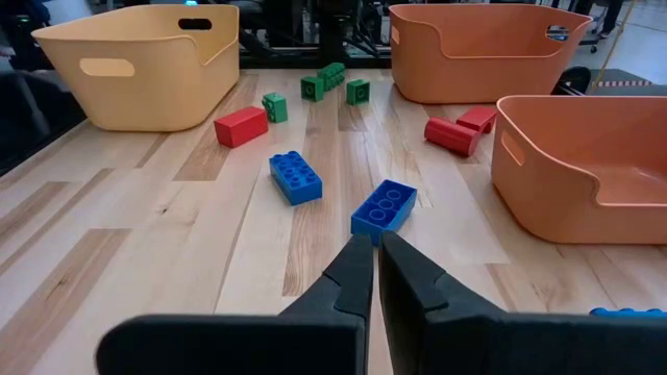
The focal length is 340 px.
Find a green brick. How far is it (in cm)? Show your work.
Position in the image: (274, 103)
Edges: (270, 93), (282, 121)
Size in pixels = √((282 - 270)² + (121 - 93)²) = 30 px
Real size ≈ 4.3 cm
Distance = focal length · real size / size in pixels = 340 · 4.3 / 30 = 48.7 cm
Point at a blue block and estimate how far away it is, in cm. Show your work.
Position in the image: (380, 215)
Edges: (369, 198), (400, 226)
Size in pixels = √((400 - 369)² + (226 - 198)²) = 42 px
Real size ≈ 3.7 cm
Distance = focal length · real size / size in pixels = 340 · 3.7 / 42 = 30.0 cm
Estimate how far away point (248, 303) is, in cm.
23.4
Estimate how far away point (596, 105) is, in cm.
33.6
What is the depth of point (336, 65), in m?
0.599
